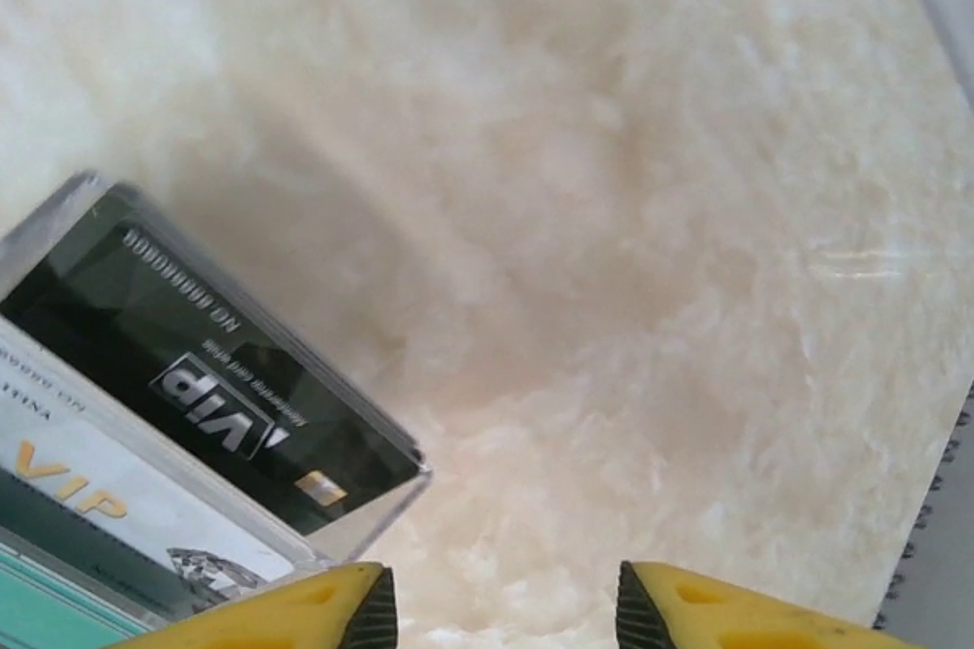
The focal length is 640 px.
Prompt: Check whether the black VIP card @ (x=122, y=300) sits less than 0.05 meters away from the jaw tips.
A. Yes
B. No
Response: B. No

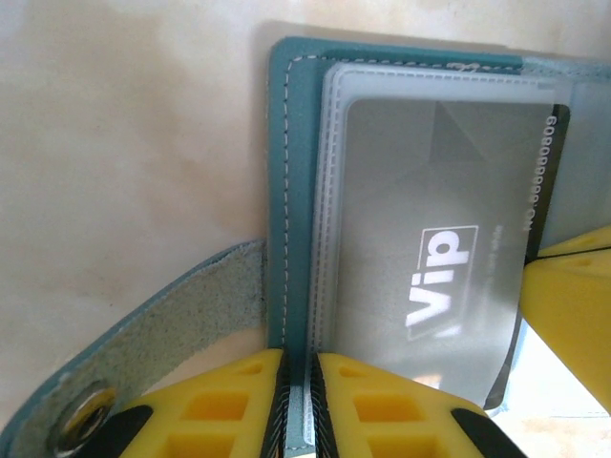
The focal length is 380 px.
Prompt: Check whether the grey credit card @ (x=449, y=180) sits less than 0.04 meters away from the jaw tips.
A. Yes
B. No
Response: B. No

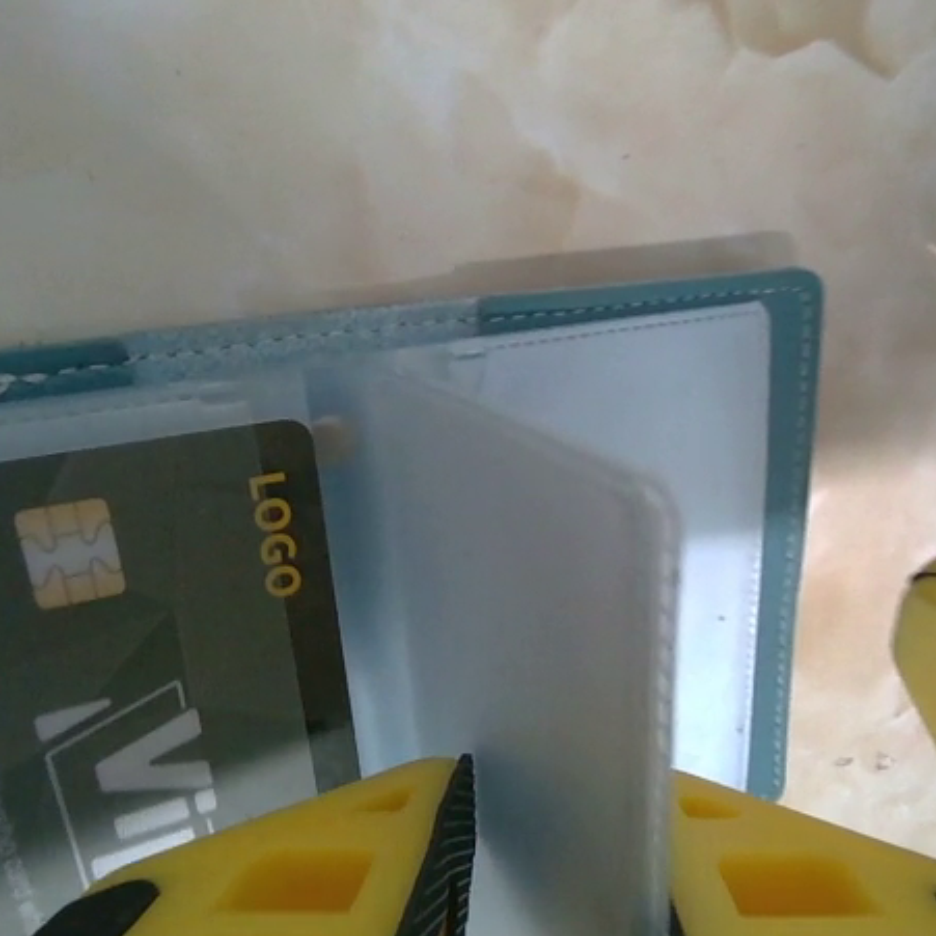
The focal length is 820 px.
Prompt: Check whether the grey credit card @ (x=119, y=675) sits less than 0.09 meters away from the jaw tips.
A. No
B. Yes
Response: B. Yes

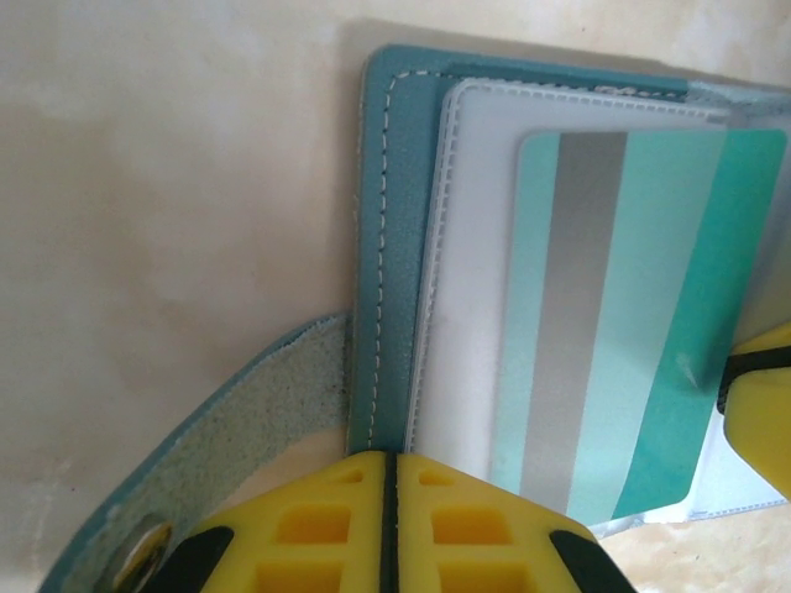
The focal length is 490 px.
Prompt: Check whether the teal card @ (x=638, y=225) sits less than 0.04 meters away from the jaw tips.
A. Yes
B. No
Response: B. No

